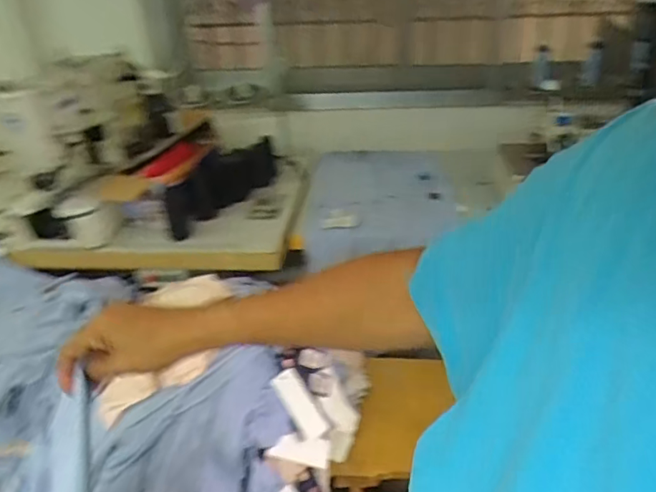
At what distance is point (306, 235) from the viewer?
119.5cm

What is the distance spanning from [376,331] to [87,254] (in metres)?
0.974

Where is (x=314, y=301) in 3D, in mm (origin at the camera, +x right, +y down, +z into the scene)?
(-10, 42, 395)

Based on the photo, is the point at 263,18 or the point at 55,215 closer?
the point at 55,215

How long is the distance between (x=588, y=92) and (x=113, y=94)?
3.918 ft

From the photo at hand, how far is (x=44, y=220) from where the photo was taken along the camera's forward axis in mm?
1158

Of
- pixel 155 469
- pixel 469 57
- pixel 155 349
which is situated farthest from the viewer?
pixel 469 57

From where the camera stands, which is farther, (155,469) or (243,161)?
(243,161)

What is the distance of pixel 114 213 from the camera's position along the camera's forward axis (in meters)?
1.159

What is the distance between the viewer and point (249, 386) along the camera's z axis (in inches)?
32.64

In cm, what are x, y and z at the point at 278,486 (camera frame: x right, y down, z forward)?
(-7.7, 37.8, 81.3)

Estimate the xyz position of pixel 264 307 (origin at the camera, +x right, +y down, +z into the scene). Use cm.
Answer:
(-4.8, 4.8, 40.0)

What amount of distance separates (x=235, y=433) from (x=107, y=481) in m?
0.189

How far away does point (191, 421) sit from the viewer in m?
0.756

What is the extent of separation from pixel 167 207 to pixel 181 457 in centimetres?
64.9

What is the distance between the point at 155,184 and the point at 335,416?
25.93 inches

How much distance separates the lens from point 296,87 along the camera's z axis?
6.068 ft

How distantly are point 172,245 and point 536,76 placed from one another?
118.7 cm

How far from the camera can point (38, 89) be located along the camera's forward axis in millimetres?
1086

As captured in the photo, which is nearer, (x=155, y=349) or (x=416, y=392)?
(x=155, y=349)

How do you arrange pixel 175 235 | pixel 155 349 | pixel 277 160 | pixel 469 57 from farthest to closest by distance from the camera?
pixel 469 57
pixel 277 160
pixel 175 235
pixel 155 349

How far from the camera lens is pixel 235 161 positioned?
52.61 inches

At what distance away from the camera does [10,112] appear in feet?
3.499
